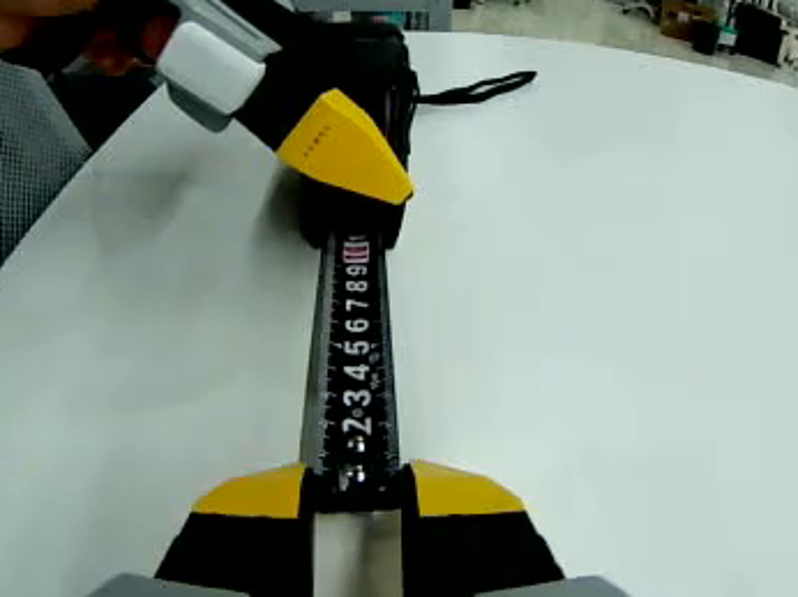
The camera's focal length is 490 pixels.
Input: In this image, is the tape measure near (351,450) narrower than 1 cm?
Output: No
Input: What's the range from the camera to the tape measure near (351,450)? Tell me briefly.
Output: Relative to the camera, the tape measure near (351,450) sits at a depth of 11.9 cm.
